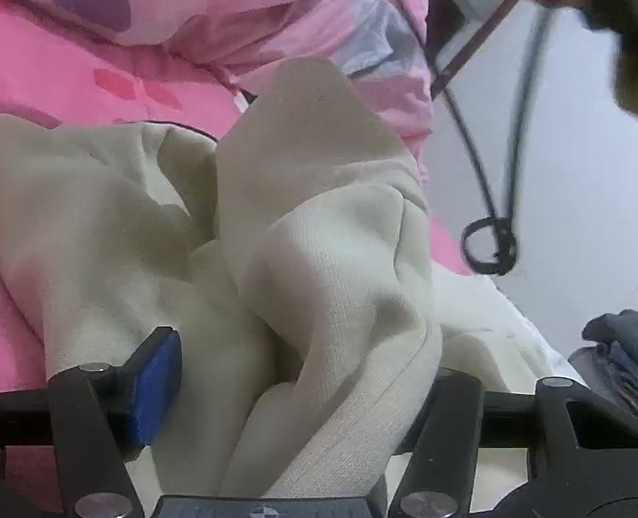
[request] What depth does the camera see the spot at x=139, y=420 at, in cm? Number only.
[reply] 9.6
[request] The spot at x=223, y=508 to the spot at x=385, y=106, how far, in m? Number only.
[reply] 0.678
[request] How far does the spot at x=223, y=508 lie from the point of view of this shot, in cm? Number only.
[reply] 6.4
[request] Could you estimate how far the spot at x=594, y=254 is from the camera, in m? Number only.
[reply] 1.656
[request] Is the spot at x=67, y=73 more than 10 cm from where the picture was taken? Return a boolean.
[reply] True
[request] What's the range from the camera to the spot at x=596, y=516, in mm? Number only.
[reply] 59
